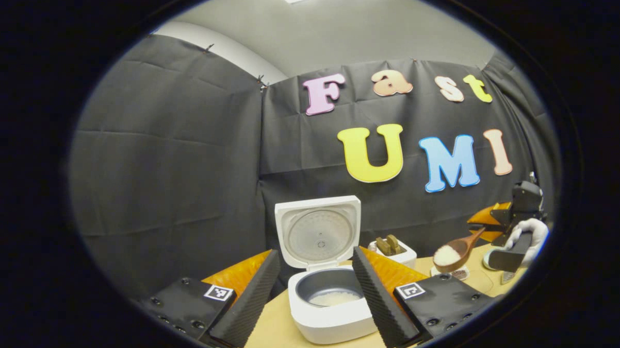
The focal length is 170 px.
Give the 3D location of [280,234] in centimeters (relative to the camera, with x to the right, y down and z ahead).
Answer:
(-8.9, 20.7, 46.0)

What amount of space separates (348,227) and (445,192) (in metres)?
0.632

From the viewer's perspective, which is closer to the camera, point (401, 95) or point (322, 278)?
point (322, 278)

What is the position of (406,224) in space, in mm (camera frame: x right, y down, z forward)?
(513, 303, 734)

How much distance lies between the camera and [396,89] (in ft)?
2.637

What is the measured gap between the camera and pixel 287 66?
2.566 meters

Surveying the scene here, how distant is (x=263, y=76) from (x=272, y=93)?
403mm

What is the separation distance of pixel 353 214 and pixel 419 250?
62.4 centimetres

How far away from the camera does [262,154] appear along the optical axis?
110.6cm

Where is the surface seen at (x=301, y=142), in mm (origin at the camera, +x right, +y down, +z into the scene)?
(-53, -221, 1009)

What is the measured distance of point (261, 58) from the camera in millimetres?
2237

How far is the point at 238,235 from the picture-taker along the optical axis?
84.5 cm

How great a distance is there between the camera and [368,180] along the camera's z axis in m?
0.826

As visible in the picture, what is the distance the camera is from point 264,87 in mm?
1234

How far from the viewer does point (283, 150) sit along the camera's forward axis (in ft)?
3.441

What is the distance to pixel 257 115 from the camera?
45.34 inches

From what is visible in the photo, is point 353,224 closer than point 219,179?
Yes

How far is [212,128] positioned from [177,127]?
0.766 feet

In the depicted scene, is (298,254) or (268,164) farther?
(268,164)

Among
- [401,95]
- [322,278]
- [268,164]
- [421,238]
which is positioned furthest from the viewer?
[268,164]

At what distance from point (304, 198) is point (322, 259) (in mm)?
504

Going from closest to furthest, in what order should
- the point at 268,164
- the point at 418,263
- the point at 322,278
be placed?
the point at 322,278 < the point at 418,263 < the point at 268,164

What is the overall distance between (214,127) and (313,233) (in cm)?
83.1
